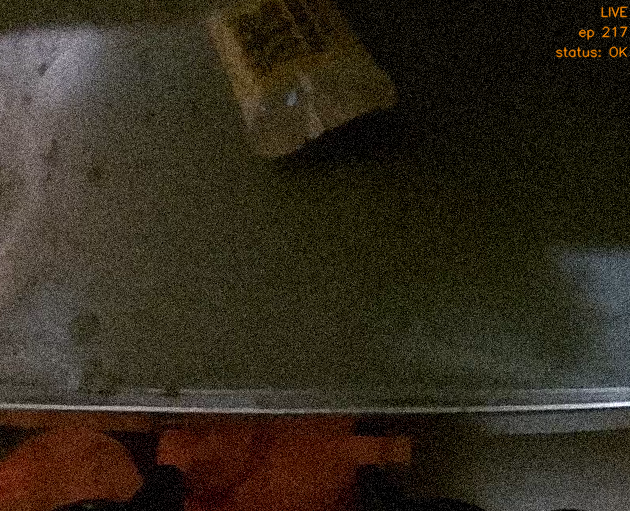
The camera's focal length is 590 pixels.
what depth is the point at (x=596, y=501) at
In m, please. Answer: 0.188 m
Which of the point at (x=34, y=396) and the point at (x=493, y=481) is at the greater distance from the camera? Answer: the point at (x=493, y=481)
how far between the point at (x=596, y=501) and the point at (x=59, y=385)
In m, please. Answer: 0.189 m
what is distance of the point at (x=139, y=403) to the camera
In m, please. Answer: 0.114 m
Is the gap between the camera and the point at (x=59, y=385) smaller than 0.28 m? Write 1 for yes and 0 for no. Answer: 1
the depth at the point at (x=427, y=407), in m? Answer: 0.106 m
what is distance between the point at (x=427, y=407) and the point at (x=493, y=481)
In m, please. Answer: 0.115 m
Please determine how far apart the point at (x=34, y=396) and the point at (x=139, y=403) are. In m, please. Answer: 0.028 m
